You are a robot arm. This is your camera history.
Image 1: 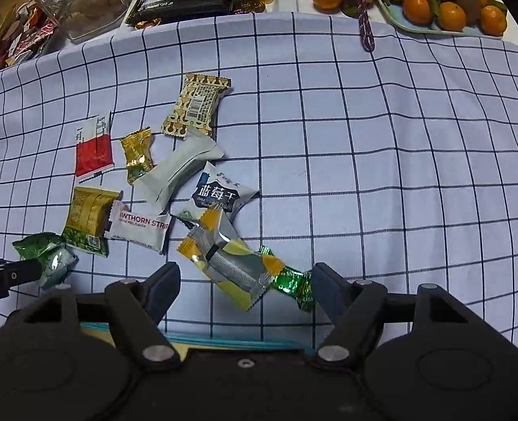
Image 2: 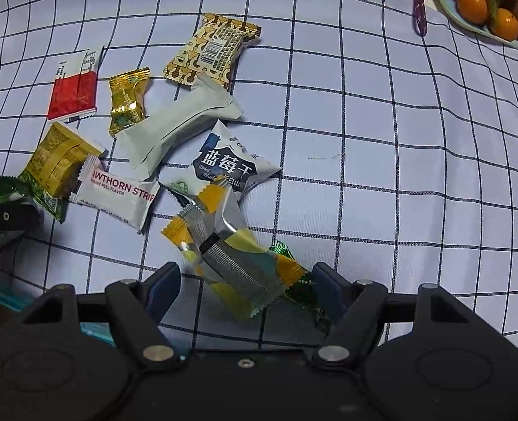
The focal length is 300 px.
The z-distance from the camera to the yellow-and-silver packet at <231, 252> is 15.2 cm.
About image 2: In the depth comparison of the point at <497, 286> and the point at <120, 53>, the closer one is the point at <497, 286>.
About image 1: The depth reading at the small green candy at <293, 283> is 20.7 cm.
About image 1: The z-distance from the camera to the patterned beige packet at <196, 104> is 24.7 cm.
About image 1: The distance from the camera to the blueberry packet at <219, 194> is 21.8 cm.
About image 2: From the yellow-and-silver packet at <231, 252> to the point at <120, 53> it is 18.8 cm.
